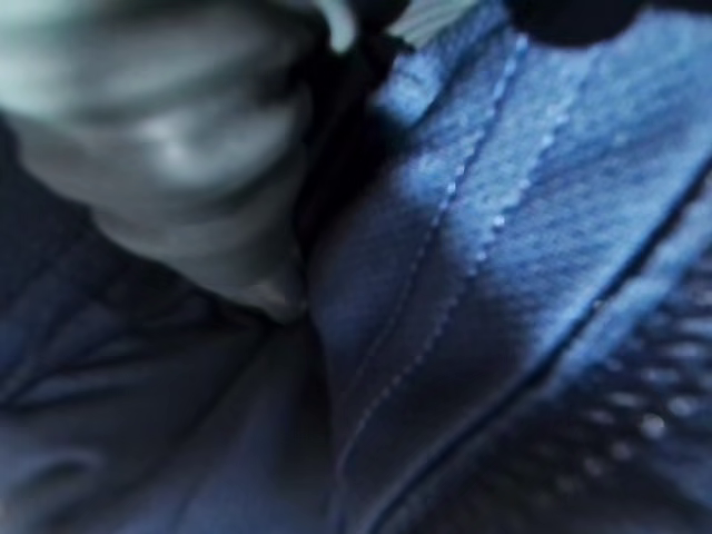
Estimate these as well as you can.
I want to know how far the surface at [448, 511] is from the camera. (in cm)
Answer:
7.7 cm
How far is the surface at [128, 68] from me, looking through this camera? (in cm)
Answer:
7.3 cm
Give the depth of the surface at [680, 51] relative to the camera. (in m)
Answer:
0.061 m
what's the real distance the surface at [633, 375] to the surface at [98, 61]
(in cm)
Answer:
11.8 cm
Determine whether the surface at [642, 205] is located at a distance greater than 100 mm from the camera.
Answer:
Nope
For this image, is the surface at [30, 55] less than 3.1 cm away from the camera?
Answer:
Nope
